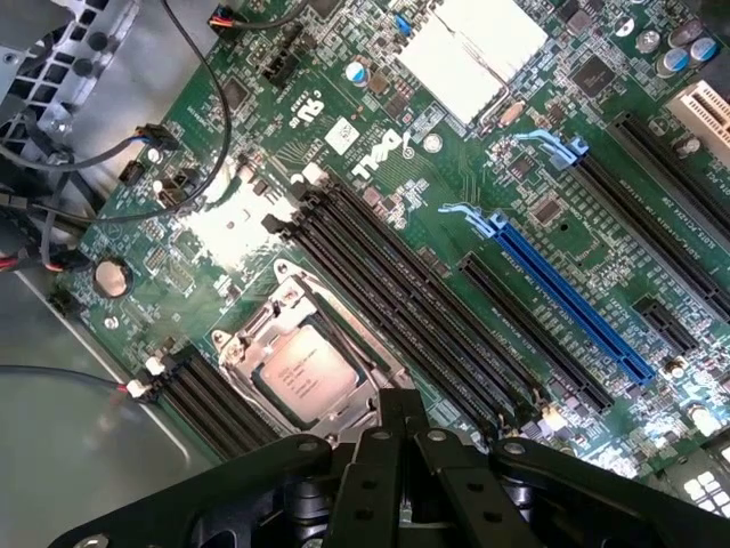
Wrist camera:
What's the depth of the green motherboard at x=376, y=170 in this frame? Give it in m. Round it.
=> 0.20
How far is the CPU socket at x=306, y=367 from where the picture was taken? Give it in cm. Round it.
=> 23
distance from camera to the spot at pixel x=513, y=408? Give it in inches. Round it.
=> 8
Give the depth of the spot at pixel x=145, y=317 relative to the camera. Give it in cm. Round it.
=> 25
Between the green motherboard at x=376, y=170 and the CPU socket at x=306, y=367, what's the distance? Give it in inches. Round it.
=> 4
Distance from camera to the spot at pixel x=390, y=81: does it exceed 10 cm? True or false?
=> True
